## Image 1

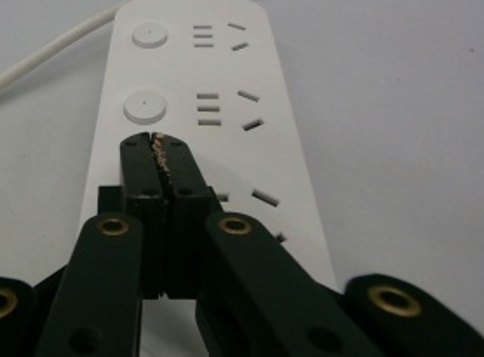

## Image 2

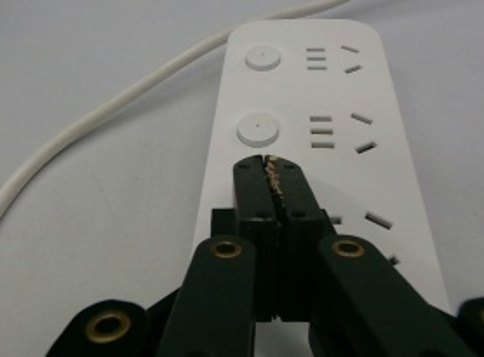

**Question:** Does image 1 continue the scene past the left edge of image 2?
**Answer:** no

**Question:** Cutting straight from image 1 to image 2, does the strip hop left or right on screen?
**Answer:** right

